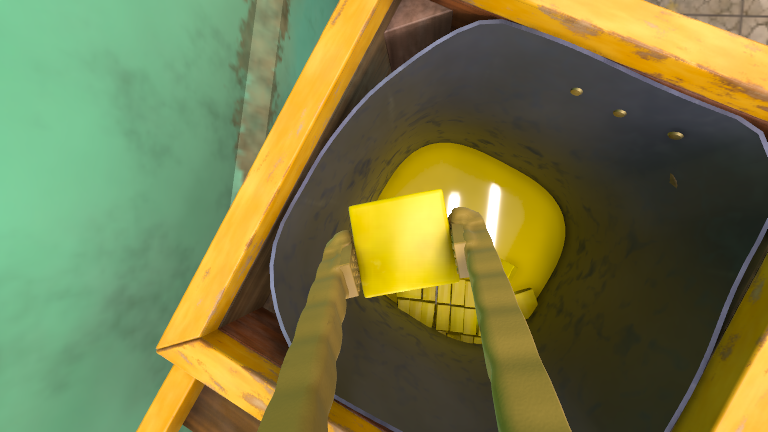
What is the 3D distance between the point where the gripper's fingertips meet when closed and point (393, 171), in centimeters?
44.8

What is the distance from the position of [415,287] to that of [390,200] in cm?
4.7

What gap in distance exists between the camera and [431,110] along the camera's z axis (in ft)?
1.445

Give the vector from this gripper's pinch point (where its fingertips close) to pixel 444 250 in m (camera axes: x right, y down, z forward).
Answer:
(0.019, 0.003, -0.018)

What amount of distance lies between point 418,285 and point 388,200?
4.7 centimetres

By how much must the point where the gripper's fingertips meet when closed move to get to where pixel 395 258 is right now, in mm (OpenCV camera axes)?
(-6, 8, -17)

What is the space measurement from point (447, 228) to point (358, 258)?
49mm

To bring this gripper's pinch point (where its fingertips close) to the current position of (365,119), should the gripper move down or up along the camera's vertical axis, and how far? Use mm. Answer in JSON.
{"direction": "up", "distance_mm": 122}

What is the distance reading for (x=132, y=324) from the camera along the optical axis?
379 millimetres

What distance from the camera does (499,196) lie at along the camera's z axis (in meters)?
0.591

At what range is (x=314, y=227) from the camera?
37.6cm

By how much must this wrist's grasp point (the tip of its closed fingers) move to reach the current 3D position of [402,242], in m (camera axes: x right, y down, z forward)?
(-0.002, -0.001, -0.017)

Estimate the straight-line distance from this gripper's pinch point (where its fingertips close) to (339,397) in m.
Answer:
0.210

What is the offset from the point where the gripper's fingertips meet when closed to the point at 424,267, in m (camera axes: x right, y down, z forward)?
(0.009, 0.012, -0.018)

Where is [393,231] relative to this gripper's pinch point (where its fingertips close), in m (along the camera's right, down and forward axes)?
(-0.007, -0.006, -0.016)

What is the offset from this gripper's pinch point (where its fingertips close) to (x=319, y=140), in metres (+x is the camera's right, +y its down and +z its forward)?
(-0.077, -0.091, 0.133)

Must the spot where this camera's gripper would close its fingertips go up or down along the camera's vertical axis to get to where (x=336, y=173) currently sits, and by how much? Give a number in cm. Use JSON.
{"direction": "up", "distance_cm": 6.6}

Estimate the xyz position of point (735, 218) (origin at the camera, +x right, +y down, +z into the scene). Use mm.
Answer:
(326, 2, 279)

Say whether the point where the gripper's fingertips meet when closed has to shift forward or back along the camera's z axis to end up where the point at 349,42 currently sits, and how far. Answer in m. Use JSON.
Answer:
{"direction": "forward", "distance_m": 0.102}

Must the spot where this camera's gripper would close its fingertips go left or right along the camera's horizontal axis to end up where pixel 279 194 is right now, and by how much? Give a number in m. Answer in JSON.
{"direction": "left", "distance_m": 0.111}
